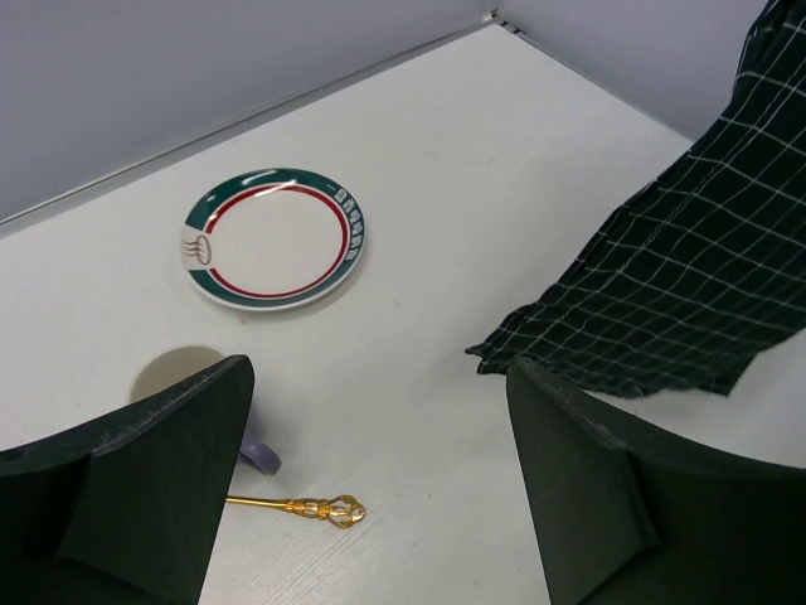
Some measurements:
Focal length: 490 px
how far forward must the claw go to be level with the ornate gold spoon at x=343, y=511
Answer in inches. 1.8
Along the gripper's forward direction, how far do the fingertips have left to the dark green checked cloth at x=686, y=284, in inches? 5.4
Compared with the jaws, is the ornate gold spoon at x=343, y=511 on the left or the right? left
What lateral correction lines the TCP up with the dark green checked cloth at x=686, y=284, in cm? right 19.6
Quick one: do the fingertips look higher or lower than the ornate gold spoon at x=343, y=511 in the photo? higher
